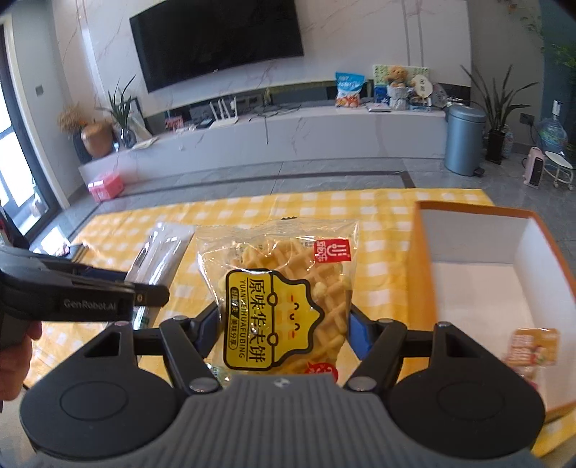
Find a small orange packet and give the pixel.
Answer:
(533,346)

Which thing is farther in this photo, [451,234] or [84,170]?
[84,170]

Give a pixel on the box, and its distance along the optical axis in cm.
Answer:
(421, 274), 27.6 cm

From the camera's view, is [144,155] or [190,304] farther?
[144,155]

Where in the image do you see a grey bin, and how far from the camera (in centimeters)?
(464, 140), 121.9 centimeters

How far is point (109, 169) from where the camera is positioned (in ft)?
6.45

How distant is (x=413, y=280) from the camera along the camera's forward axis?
32.3 cm

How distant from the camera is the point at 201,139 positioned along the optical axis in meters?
1.71

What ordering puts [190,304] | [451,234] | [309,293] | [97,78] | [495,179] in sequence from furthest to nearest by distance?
[97,78], [495,179], [190,304], [451,234], [309,293]

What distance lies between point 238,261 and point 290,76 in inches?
72.21

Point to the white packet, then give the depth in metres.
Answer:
(162, 252), 0.210 metres

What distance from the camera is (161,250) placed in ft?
0.69

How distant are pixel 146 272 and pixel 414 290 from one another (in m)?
0.30

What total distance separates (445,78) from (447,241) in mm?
1728

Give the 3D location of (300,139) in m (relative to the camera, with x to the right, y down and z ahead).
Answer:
(0.102, -0.663, 1.622)

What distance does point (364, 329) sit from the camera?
106 mm

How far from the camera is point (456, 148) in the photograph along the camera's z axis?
129.0 centimetres

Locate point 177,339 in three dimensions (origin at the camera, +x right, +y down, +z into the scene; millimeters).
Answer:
(-35, 32, 81)

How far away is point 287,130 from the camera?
62.99 inches

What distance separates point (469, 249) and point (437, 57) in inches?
67.41

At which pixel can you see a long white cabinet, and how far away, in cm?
(288, 133), 161.1 cm

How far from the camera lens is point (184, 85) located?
1.68 metres
